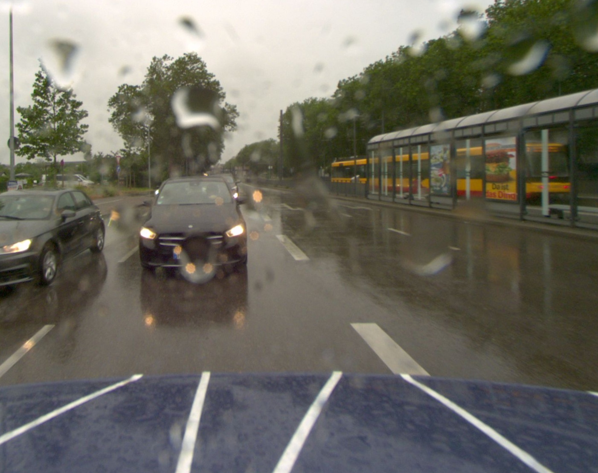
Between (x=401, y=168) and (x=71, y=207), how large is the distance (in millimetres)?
14099

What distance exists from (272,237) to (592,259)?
19.9 ft

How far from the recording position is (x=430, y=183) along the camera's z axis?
50.9 ft

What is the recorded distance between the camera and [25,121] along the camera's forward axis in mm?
18163

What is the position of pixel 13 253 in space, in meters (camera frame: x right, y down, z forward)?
(-3.77, 0.28, 4.50)

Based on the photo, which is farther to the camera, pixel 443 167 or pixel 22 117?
pixel 22 117

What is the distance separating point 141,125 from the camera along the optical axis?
4539cm

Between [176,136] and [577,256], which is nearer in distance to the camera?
[577,256]

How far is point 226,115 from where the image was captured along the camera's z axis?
51824 millimetres

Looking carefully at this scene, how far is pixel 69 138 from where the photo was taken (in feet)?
63.8

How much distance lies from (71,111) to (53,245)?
18.6m

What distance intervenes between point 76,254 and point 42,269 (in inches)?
47.7

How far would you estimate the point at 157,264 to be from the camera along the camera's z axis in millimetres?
5552

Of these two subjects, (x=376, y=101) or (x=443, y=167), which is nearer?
(x=443, y=167)

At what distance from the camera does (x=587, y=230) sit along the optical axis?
33.6ft

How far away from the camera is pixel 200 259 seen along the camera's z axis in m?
5.85

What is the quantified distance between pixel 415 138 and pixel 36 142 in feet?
60.7

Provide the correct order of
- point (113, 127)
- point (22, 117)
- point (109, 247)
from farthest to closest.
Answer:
1. point (113, 127)
2. point (22, 117)
3. point (109, 247)

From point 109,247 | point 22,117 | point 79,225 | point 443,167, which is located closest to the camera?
point 79,225

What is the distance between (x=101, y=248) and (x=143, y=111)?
44127 mm

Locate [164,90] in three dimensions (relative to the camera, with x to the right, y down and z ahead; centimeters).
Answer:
(-1602, -1729, 4243)

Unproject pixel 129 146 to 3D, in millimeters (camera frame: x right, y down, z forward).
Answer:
(-17966, -9356, 37662)

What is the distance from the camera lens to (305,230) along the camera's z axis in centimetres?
1171
